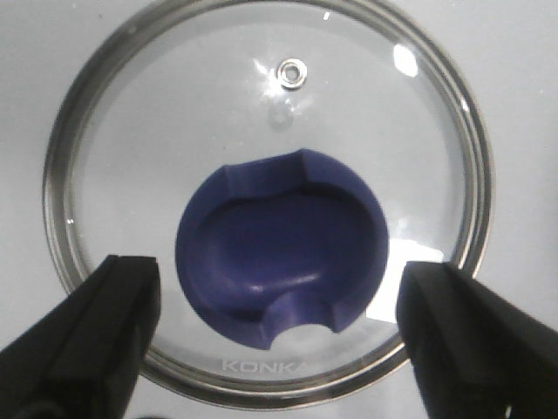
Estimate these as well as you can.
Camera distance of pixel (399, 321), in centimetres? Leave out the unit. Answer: 10.5
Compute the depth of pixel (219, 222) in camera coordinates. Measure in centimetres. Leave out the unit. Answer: 12.5
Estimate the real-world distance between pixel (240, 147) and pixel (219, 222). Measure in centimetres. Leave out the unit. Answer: 5.8
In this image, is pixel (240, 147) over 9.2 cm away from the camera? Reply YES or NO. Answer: YES.
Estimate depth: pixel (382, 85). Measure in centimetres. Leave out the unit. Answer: 17.5
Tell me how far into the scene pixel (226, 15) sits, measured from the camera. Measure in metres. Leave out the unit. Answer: 0.165
